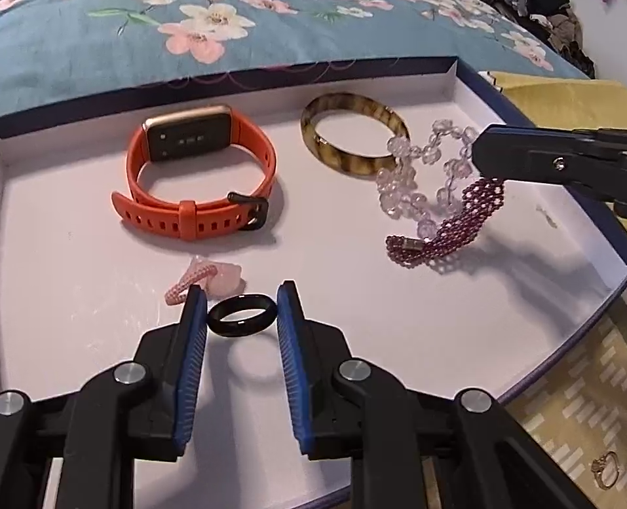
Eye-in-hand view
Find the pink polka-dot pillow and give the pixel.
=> No pink polka-dot pillow visible
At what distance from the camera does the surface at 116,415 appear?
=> Approx. 65 mm
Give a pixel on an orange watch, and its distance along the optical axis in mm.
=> 200,179, 179 mm
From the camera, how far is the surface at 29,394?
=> Approx. 110 mm
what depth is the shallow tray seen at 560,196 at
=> Approx. 212 mm
